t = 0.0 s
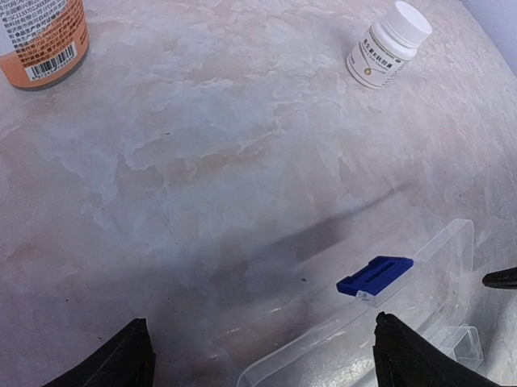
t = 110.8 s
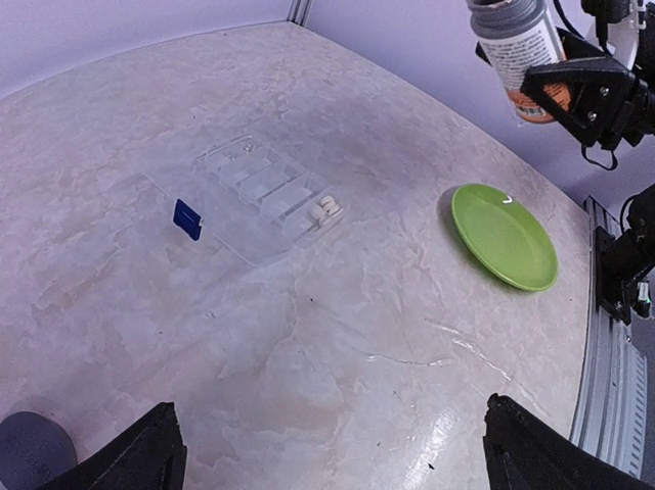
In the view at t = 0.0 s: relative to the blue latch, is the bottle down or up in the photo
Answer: up
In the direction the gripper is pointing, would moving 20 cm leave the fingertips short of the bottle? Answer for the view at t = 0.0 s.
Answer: Nope
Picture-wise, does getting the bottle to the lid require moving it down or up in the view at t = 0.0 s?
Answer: down
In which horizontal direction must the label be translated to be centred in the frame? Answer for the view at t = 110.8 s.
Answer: left
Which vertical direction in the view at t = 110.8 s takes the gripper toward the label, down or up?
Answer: up
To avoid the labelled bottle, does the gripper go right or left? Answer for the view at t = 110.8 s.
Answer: left
